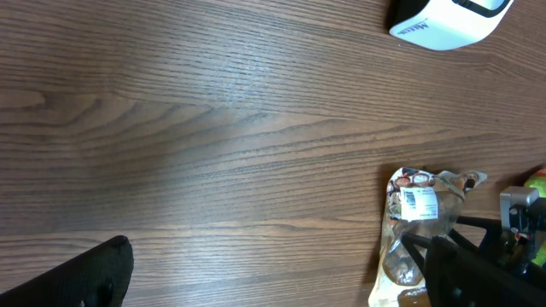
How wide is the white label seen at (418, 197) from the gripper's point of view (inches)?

1.7in.

